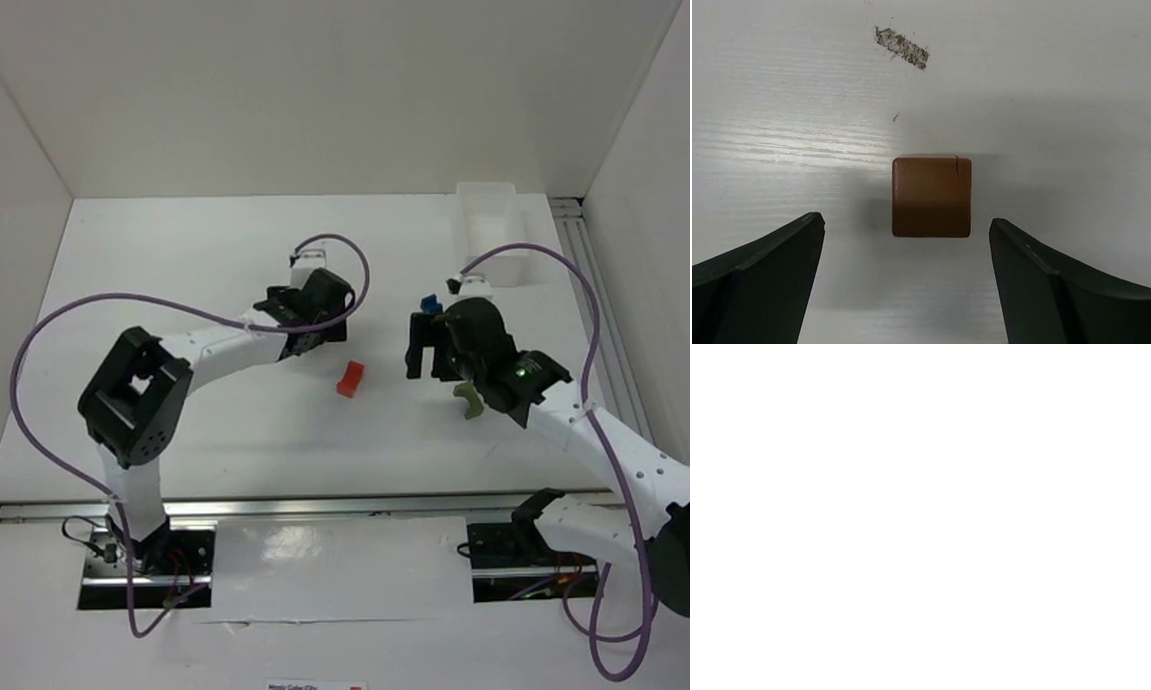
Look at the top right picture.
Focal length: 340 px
If I'm looking through this camera, how far away is the brown block near x=932, y=196? Round it.
About 12 centimetres from the camera.
Which is nearer to us in this shot, pixel x=869, y=43 or pixel x=1038, y=257?
Pixel x=1038, y=257 is the nearer one.
Pixel x=1117, y=193 is how far from the camera? Round it.
It's 19 centimetres away.
For this image, is pixel x=820, y=119 less than 40 centimetres away from the camera?
yes
how far pixel x=820, y=119 from pixel x=1038, y=257
Round it.
Around 13 centimetres, point to point.
How far from the camera would you say pixel x=721, y=304 is? Round it.
Looks like 7 centimetres.
Say the depth of pixel x=808, y=163. Round it.
Depth: 18 centimetres.
What's the z-distance of pixel x=896, y=117 from the camera? Round it.
Its depth is about 18 centimetres.
